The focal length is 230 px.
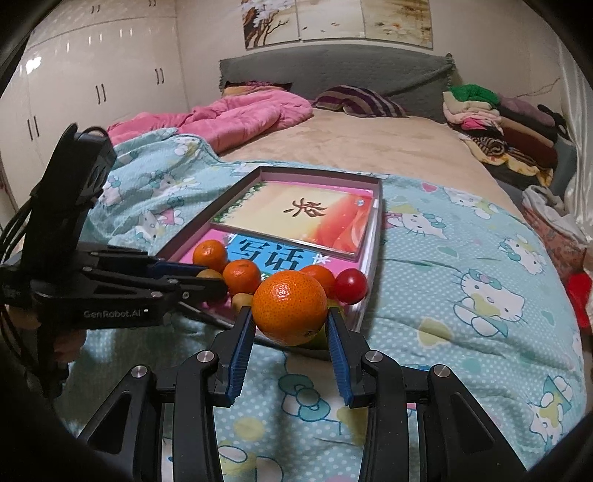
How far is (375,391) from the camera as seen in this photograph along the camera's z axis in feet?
0.202

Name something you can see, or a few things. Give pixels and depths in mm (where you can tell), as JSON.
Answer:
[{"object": "cartoon-cat blanket", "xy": [463, 278], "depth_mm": 202}, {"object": "pink quilt", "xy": [237, 115]}, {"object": "striped pillow", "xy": [360, 100], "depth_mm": 1126}]

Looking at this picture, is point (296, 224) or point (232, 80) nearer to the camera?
point (296, 224)

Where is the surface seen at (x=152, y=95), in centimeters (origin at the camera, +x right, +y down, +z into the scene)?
(-159.0, -180.5, 176.7)

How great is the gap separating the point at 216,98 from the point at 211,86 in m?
0.185

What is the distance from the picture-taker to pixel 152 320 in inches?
4.16

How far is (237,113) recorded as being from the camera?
96.3 cm

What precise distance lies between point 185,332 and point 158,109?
288.0cm

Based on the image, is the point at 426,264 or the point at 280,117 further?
the point at 280,117

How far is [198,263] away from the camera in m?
0.225

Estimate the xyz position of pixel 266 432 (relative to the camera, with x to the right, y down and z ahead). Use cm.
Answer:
(-1.8, 12.5, 12.4)

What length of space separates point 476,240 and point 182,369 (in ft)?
1.180

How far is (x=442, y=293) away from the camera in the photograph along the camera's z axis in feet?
0.631

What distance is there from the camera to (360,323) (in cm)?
15.5

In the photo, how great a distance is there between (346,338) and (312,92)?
6.821ft

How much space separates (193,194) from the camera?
1.170ft

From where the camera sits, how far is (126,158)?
1.352ft

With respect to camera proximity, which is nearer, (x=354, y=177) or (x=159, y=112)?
(x=354, y=177)
